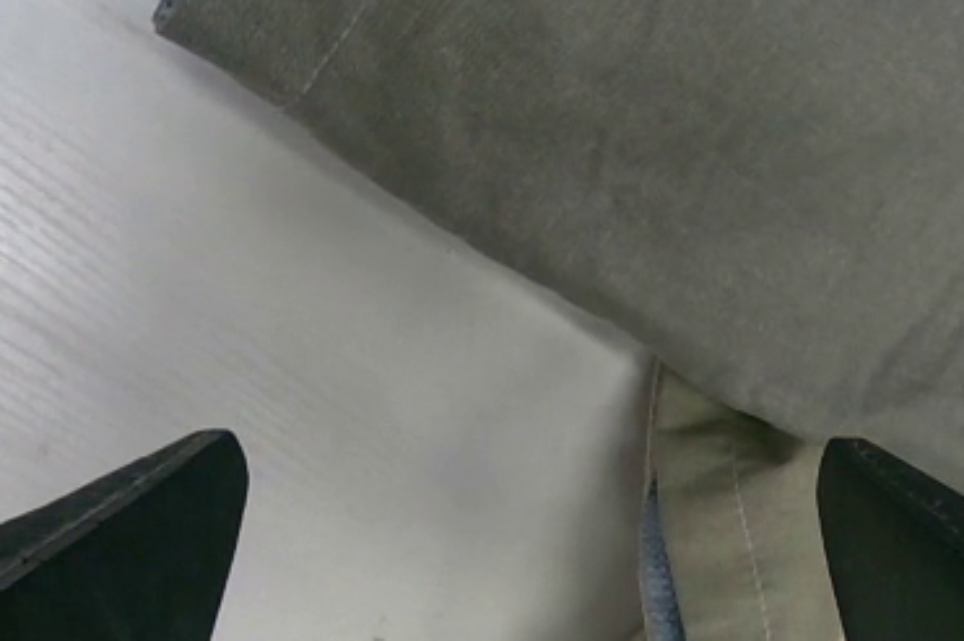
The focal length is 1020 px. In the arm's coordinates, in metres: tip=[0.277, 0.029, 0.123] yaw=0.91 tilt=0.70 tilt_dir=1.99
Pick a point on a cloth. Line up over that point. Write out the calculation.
Cloth: pixel (796, 24)
Spot straight below the gripper: (387, 301)
Offset right in the picture ≈ 0.060 m
Offset up in the picture ≈ 0.062 m
Picture right, in the arm's axes = (cos(yaw), sin(yaw)) = (cos(0.91), sin(0.91)) = (0.614, 0.790)
Picture up, in the arm's axes = (-sin(yaw), cos(yaw)) = (-0.790, 0.614)
Move = offset right · picture right + offset up · picture up = 0.060 · (0.614, 0.790) + 0.062 · (-0.790, 0.614) = (-0.012, 0.085) m
New position = tip + move = (0.277, 0.029) + (-0.012, 0.085) = (0.265, 0.114) m
Length of the move = √((-0.012)² + 0.085²) = 0.086 m
Lined up already (within 0.02 m)? 0.086 ≥ 0.02, so no
